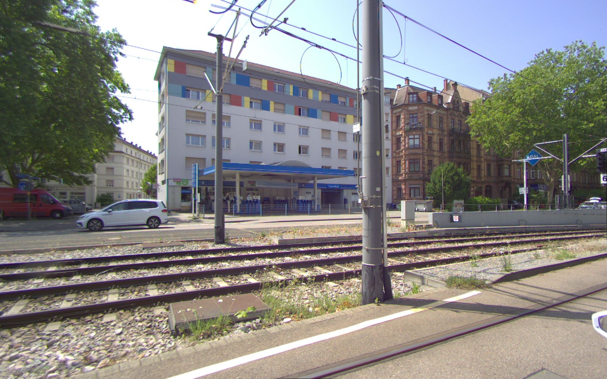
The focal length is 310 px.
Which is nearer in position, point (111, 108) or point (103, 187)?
point (111, 108)

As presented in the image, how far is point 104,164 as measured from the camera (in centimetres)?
7692

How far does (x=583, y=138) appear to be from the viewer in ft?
123

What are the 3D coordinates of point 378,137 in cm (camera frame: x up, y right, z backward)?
(80, 111, -478)

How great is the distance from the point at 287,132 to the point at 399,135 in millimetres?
17574

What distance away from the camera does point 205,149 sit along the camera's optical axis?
39.5 meters

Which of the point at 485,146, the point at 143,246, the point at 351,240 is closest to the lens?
the point at 143,246

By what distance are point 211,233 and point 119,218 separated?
7829mm

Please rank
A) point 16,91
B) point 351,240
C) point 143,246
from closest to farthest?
point 143,246, point 351,240, point 16,91

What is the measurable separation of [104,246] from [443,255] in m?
10.3

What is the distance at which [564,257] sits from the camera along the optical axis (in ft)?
23.7

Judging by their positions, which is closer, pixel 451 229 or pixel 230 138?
pixel 451 229

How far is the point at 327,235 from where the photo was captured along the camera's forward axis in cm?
1316

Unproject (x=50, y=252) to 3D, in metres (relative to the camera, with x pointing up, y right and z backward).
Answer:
(-1.70, -7.44, -9.07)

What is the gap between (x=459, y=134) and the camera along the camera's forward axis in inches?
1989

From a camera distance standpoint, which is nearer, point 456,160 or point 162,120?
point 162,120

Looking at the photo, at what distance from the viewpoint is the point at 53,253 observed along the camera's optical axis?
8.87m

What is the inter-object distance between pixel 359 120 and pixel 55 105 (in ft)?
111

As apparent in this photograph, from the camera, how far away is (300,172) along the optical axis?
39018 millimetres

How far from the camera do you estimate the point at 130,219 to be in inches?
680

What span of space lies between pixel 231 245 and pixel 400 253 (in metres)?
5.44

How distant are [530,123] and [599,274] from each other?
125 feet

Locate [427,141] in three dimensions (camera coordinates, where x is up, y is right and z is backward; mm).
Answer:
(7499, 18884, -48409)
